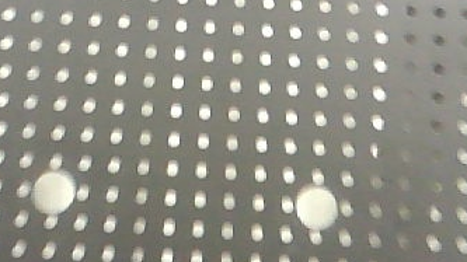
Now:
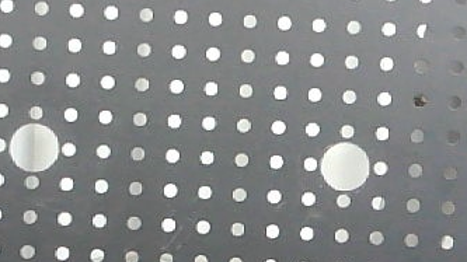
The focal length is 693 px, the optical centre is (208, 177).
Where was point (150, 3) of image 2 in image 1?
[153, 71]
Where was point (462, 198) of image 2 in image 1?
[415, 234]
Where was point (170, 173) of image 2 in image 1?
[168, 212]
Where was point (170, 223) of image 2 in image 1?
[168, 256]
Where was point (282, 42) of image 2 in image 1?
[262, 103]
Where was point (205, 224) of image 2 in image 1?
[198, 257]
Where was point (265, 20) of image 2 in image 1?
[248, 84]
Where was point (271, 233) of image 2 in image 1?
out of view
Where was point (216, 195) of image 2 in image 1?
[208, 232]
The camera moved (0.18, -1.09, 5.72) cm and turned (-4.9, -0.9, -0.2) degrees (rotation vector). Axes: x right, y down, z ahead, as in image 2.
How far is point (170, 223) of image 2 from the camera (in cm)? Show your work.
Same point in image 1: (168, 256)
Lens distortion: small
Corrected for the turn = (168, 256) rotated by (4.9, 0.9, 0.2) degrees = (179, 196)
Parallax in y = 196 − 223 = -27 px
Pixels from centre = 196 − 177 = 19 px
Depth = (focal length × move down − pixels from centre × move ahead) ÷ parallax = (693 × (-1.09) − 19 × 5.72) ÷ (-27) = (-755.37 − 108.68) ÷ (-27) = -864.05 ÷ (-27) = 32.0 cm
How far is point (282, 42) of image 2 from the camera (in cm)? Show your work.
Same point in image 1: (262, 103)
Lens distortion: small
Corrected for the turn = (262, 103) rotated by (4.9, 0.9, 0.2) degrees = (274, 42)
Parallax in x = 274 − 282 = -8 px, too small to triangulate
Depth ≈ 32.3 cm
